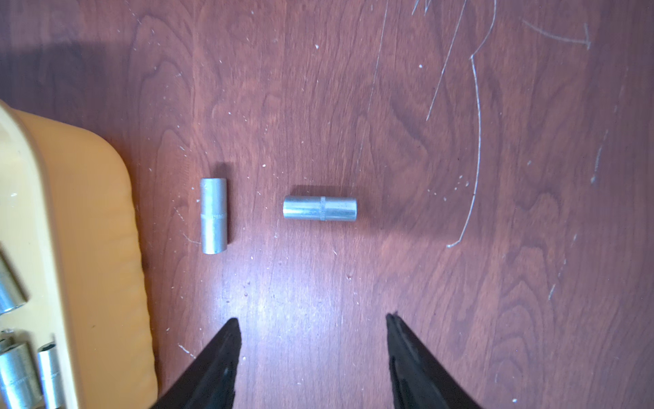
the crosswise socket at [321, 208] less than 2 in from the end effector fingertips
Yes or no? no
